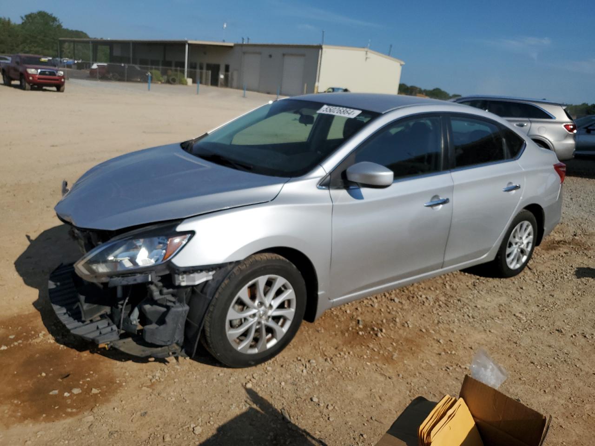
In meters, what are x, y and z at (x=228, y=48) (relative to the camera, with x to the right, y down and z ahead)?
(-7.18, -18.34, 56.31)

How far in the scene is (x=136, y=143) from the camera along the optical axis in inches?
452

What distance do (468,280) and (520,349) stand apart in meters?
1.37

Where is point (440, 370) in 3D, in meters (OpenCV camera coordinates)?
(1.01, 1.05, 3.81)

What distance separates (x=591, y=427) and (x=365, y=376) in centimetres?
141

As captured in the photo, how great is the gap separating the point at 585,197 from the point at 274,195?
8.92m

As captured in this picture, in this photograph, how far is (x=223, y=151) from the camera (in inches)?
169

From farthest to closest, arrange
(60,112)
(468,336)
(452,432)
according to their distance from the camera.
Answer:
(60,112) > (468,336) > (452,432)

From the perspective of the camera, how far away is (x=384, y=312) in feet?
15.2

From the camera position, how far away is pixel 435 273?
4609mm

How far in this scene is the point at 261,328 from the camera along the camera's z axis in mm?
3496

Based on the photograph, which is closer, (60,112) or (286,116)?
(286,116)

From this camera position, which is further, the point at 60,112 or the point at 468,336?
the point at 60,112

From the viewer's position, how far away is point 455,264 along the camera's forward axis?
188 inches

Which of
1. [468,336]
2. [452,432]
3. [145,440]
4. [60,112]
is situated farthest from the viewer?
[60,112]

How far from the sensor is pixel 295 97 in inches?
199

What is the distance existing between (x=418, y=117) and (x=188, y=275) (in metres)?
2.35

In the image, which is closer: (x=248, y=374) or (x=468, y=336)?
(x=248, y=374)

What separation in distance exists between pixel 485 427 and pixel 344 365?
65.7 inches

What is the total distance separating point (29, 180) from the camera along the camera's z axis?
7.49m

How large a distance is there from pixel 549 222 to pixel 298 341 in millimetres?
3335

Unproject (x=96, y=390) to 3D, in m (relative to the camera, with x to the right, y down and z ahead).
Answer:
(-1.20, 1.00, 3.20)

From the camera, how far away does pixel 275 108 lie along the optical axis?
193 inches
